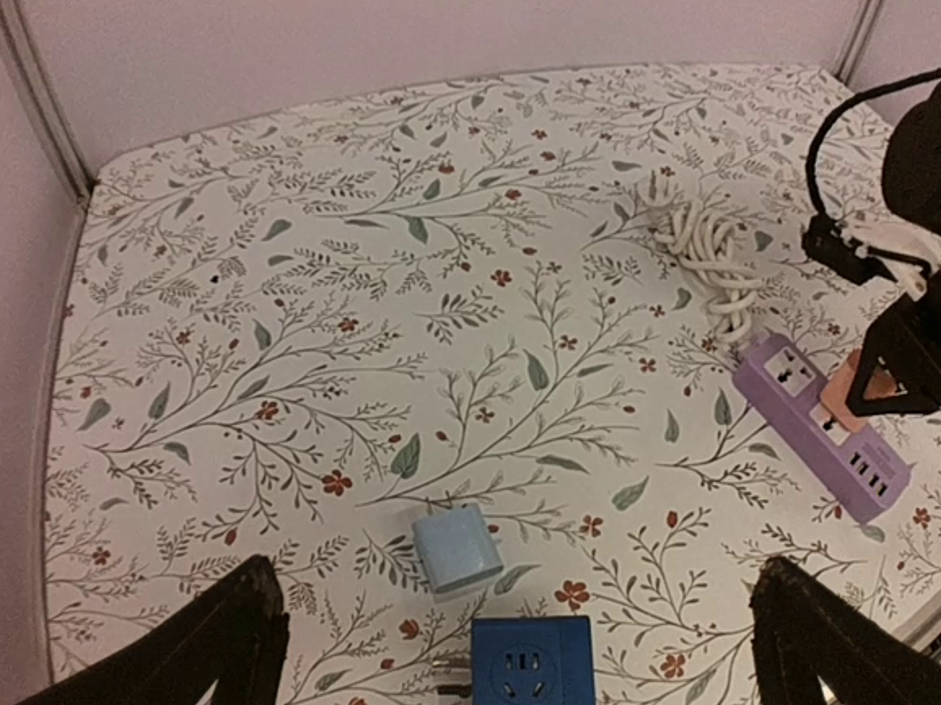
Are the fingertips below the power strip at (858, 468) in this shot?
Yes.
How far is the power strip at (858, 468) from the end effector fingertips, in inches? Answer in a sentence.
The power strip at (858, 468) is located 13.6 inches from the end effector's fingertips.
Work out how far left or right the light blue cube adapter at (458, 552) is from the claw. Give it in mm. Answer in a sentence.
Lining my fingers up with the light blue cube adapter at (458, 552) takes a sideways move of 33 millimetres left.
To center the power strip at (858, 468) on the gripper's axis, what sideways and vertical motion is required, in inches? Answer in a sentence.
To line the gripper up with the power strip at (858, 468) in its own frame, it should move 9.5 inches right and 6.0 inches down.
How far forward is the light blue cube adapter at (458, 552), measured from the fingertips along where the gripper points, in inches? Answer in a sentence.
For the fingertips to be even with the light blue cube adapter at (458, 552), the arm must advance 5.7 inches.
